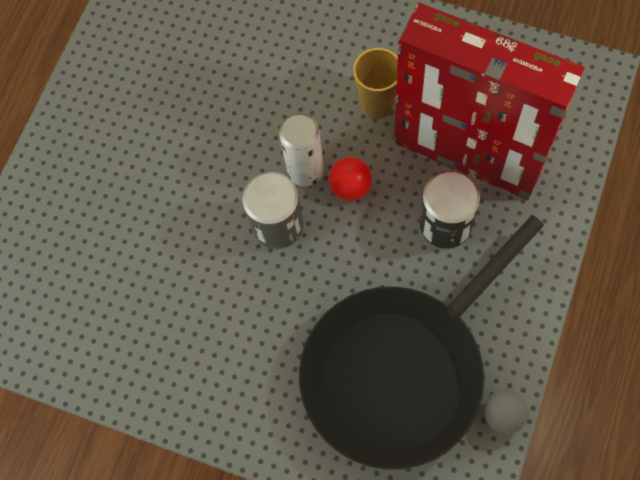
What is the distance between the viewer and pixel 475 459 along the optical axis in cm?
122.4

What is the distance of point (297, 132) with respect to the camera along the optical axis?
1.246 metres

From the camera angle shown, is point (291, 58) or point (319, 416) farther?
point (291, 58)

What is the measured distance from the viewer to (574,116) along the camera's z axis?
1.379 metres

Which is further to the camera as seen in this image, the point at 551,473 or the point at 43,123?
the point at 551,473

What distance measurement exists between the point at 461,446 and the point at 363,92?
0.499m

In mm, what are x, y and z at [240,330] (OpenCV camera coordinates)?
(-110, 125, 1299)

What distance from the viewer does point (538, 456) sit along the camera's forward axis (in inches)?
78.67

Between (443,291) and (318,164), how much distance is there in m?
0.247

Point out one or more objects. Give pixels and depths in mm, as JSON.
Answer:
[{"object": "ball", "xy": [506, 411], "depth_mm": 1186}]

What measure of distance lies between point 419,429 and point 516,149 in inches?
15.20

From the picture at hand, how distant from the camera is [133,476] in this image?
2.031 m

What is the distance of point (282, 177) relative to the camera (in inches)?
49.29

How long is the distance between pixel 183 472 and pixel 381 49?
111.3cm

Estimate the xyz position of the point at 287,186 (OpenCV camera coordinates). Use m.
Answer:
(-0.043, -0.071, 1.247)

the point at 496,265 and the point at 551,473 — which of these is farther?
the point at 551,473

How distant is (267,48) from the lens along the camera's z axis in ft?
4.743

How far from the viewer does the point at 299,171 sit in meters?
1.310
